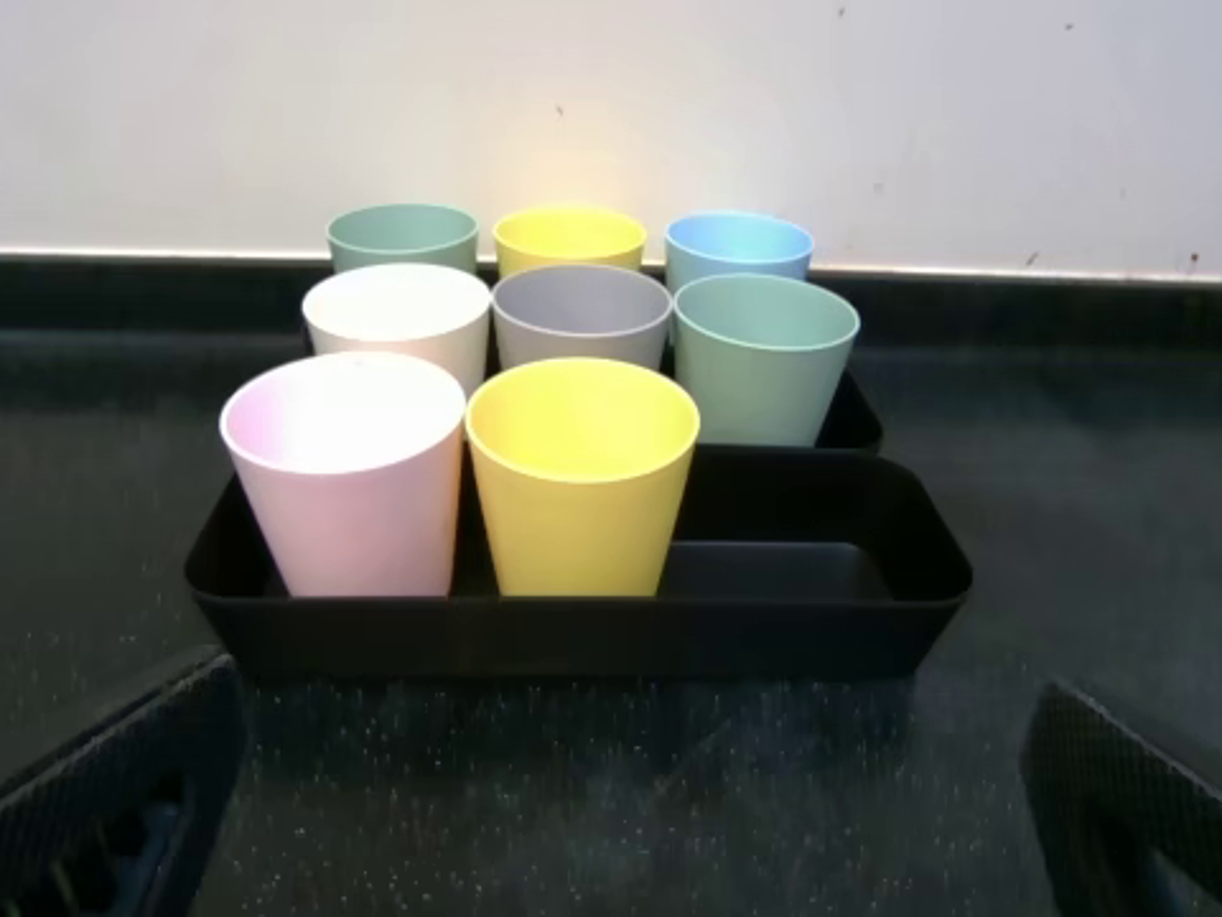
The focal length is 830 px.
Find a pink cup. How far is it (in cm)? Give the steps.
Pixel: (339, 429)
Opposite edges: (342, 355), (342, 594)
Apparent size = 594 - 355 = 239 px
Actual size: about 8.2 cm
Depth = focal length * actual size / apparent size = 830 * 8.2 / 239 = 28.5 cm
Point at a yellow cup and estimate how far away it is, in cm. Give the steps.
Pixel: (584, 424)
Opposite edges: (582, 360), (582, 594)
Apparent size = 594 - 360 = 234 px
Actual size: about 8.2 cm
Depth = focal length * actual size / apparent size = 830 * 8.2 / 234 = 29.1 cm
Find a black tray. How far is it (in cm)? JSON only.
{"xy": [826, 620], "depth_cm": 26.4}
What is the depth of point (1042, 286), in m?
0.48
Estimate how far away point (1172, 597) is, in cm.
33.2
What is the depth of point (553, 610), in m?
0.26
